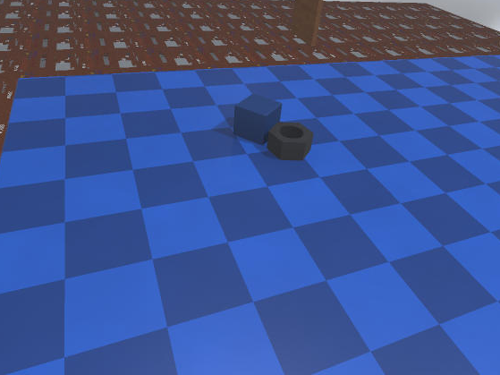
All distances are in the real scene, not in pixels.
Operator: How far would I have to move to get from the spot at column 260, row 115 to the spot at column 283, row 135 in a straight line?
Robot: 35 millimetres
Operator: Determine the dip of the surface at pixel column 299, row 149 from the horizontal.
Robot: 89°
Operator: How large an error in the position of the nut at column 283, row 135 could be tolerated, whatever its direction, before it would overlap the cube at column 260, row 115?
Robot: 4 millimetres
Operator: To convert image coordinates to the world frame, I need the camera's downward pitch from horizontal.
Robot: 38°
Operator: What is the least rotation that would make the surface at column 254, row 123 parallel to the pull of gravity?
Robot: 0°
